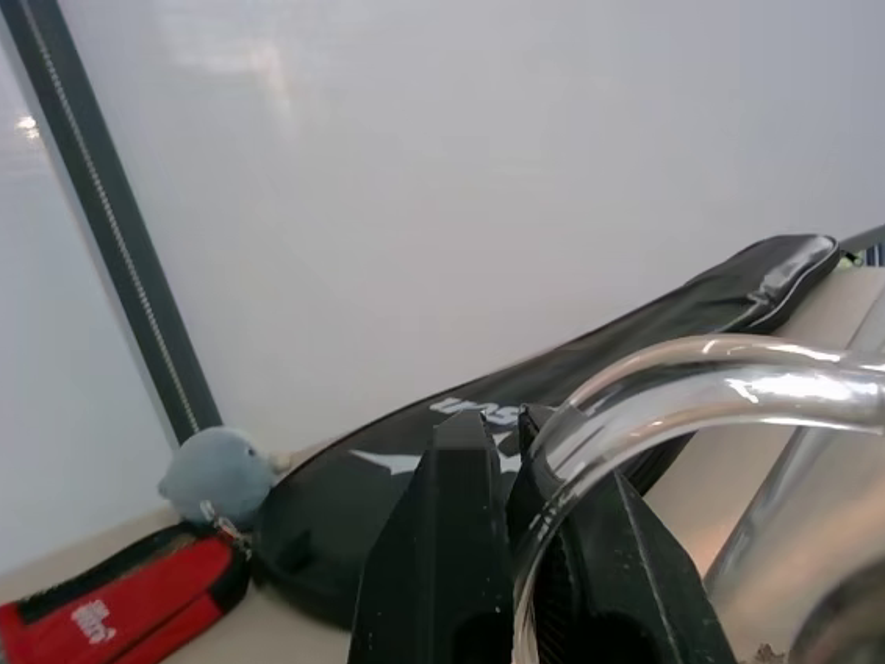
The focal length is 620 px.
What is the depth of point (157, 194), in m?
0.648
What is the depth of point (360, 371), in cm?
76.7
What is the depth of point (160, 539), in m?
0.401
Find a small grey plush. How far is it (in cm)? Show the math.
Location: (216, 472)
Endpoints: (192, 521), (245, 436)
Size in pixels = √((245 - 192)² + (521 - 436)²) = 100 px
Actual size ≈ 6.4 cm
Depth = focal length × actual size / size in pixels = 620 × 6.4 / 100 = 39.7 cm
